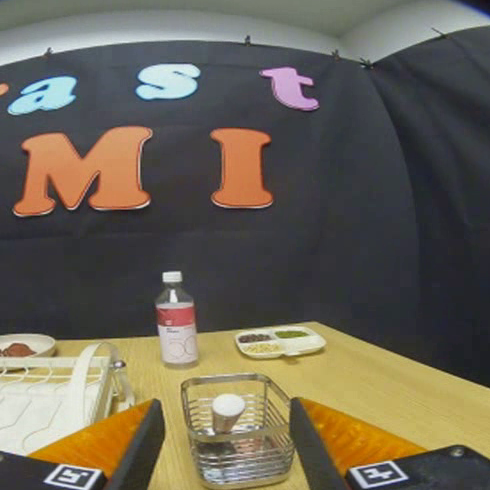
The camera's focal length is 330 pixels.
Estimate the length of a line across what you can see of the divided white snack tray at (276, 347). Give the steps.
True size ≈ 16.2 cm
Edges: (236, 345), (322, 338)
Size in pixels = √((322 - 236)² + (345 - 338)²) = 86 px
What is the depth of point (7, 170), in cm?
65.4
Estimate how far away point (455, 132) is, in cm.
62.0
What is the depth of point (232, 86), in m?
0.733
